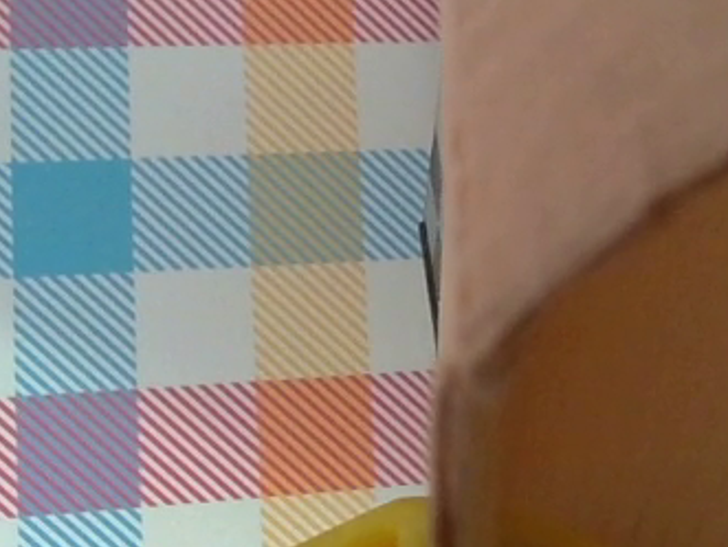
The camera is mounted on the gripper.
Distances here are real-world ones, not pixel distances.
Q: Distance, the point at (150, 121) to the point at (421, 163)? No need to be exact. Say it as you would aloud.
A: Eight inches.
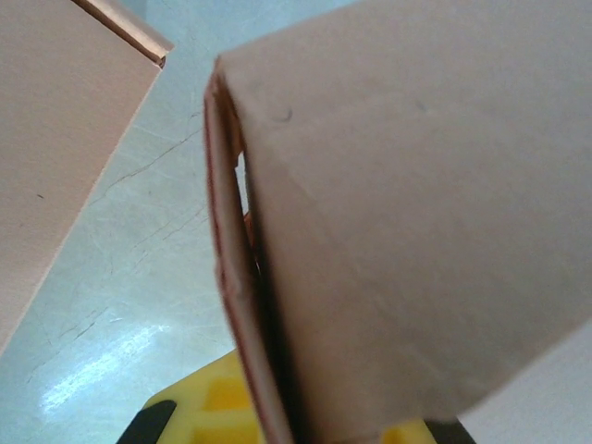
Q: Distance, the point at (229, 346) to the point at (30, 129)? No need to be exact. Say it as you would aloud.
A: Six inches.
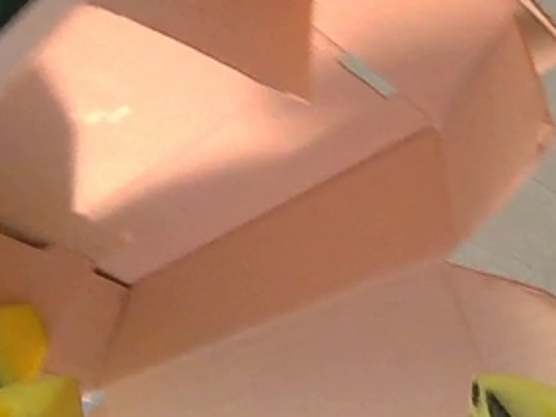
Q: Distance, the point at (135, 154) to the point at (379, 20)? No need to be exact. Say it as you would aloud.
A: Three inches.
